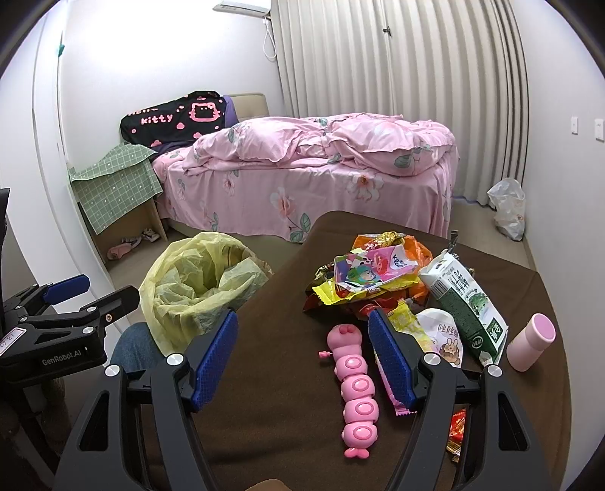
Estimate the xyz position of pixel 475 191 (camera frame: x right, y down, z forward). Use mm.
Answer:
(1628, -602, 1720)

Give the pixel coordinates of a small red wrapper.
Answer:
[455,431]

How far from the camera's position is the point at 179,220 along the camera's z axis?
147.4 centimetres

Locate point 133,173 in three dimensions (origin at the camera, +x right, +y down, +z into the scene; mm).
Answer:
(-1162, -559, 1218)

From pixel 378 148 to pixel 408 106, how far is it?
184.1 cm

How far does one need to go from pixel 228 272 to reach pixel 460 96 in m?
2.286

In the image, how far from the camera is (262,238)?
95.4 centimetres

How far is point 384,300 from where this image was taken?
0.785ft

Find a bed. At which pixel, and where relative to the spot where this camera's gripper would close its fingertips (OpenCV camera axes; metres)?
(302, 178), offset (-0.003, -0.269, 0.555)

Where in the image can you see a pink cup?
(531,342)

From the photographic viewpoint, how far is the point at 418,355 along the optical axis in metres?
0.079

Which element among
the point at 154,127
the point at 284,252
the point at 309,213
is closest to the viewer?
the point at 309,213

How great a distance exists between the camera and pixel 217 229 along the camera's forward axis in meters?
1.163

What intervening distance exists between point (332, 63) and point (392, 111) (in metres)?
0.858

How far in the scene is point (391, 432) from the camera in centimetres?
16.3

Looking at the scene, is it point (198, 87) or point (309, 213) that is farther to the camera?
point (198, 87)

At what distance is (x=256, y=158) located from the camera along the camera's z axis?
73.1 cm

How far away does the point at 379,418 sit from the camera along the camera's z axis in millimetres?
177

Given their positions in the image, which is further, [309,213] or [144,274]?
[144,274]

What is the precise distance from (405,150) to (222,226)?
3.058ft
